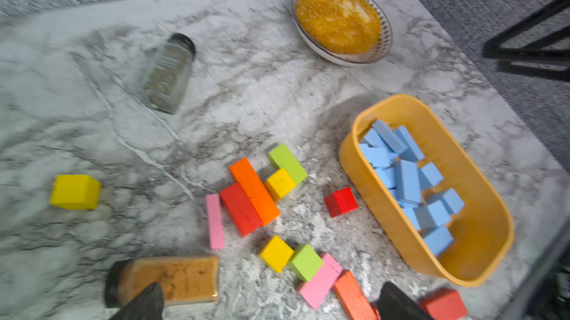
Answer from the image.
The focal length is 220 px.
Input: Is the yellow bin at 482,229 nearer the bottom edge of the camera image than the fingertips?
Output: no
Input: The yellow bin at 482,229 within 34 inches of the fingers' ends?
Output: yes
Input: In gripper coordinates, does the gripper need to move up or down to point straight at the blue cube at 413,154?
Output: down
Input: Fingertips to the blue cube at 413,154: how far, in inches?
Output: about 14.2 inches
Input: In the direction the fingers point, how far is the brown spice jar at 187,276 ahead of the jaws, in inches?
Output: about 3.4 inches
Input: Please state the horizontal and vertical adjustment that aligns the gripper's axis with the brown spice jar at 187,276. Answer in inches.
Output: 3.1 inches to the left; 3.9 inches down
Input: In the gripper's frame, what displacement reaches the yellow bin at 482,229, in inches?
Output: 12.0 inches to the right; 4.8 inches down; 6.9 inches forward
